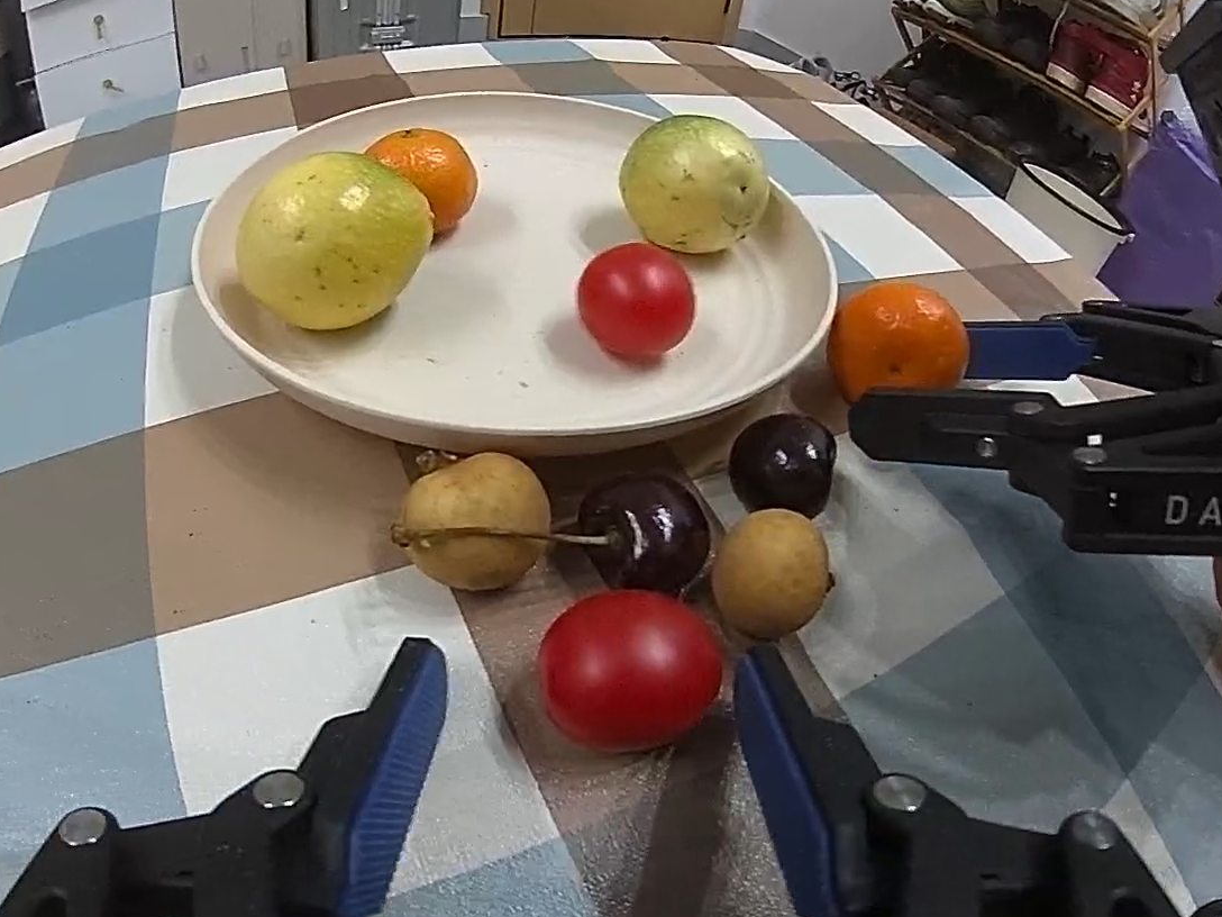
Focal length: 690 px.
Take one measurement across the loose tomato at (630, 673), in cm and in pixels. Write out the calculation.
Actual size: about 3.4 cm
Opposite edges: (630, 590), (630, 752)
Size in pixels = 752 - 590 = 162 px
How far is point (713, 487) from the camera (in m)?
0.201
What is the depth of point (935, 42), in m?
1.660
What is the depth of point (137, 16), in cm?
122.1
